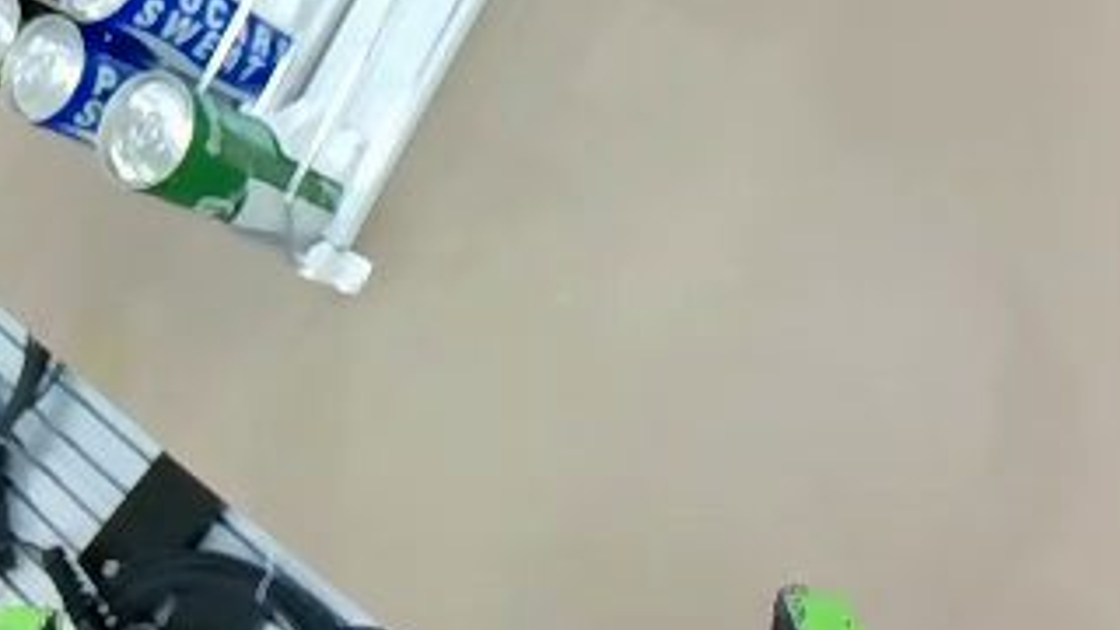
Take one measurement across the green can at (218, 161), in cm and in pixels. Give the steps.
True span ≈ 4.6 cm
Edges: (193, 208), (244, 116)
Apparent span = √((244 - 193)² + (208 - 116)²) = 105 px
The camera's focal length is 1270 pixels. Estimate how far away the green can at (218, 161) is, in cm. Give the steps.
Distance from the camera = focal length × true span / apparent span = 1270 × 4.6 / 105 = 55.6 cm
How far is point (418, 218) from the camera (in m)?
0.629
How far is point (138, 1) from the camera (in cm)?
55.8
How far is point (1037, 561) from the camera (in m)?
0.475
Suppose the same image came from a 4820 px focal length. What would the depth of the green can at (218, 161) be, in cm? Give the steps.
Distance from the camera = focal length × true span / apparent span = 4820 × 4.6 / 105 = 211.2 cm
